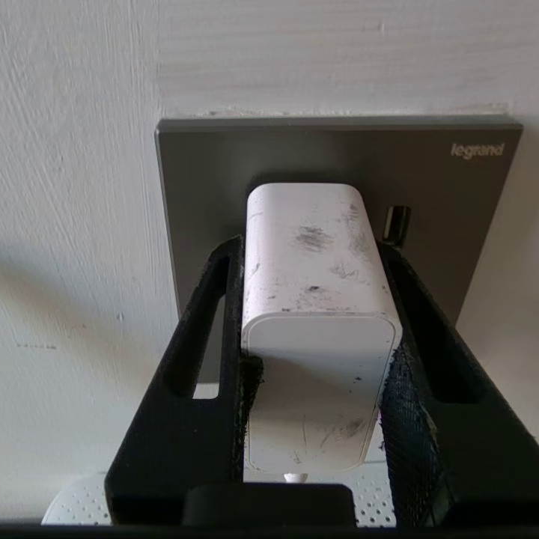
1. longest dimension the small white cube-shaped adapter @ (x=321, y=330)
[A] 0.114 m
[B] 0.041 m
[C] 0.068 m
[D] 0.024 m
[C] 0.068 m
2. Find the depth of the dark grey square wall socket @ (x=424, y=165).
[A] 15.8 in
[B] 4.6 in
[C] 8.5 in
[B] 4.6 in
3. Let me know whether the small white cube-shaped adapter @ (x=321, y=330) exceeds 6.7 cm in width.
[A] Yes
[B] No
[B] No
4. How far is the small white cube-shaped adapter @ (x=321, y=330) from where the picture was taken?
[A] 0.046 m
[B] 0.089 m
[B] 0.089 m
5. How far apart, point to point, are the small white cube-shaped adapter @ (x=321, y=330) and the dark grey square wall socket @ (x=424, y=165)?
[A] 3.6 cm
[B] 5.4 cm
[B] 5.4 cm
